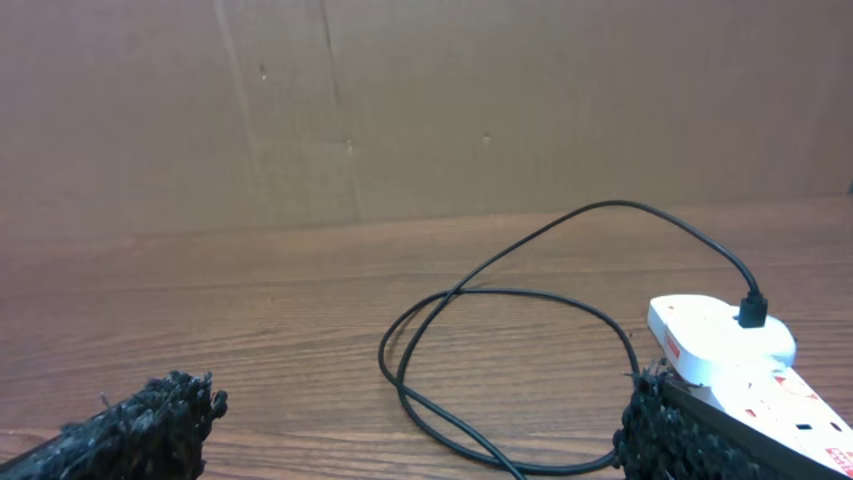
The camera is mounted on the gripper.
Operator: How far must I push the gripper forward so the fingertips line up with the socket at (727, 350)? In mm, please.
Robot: 146 mm in the pointing direction.
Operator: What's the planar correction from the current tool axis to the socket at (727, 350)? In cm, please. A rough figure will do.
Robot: Go 19 cm to the right and 11 cm down.
